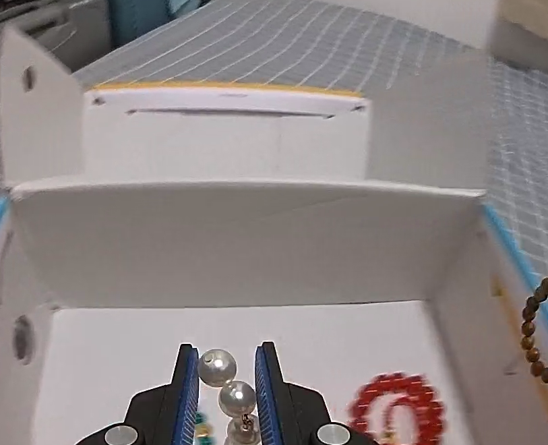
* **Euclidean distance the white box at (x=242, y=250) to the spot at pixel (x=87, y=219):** 4.2 in
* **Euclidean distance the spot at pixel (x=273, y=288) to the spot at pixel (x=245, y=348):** 2.0 in
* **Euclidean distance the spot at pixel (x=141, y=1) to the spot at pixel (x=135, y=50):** 8.2 in
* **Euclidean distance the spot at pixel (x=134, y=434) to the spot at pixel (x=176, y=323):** 9.5 in
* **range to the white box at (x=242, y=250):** 11.2 in
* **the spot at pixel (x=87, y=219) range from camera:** 9.6 in
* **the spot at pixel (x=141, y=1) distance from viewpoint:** 35.6 in
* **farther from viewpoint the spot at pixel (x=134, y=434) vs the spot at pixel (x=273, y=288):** the spot at pixel (x=273, y=288)
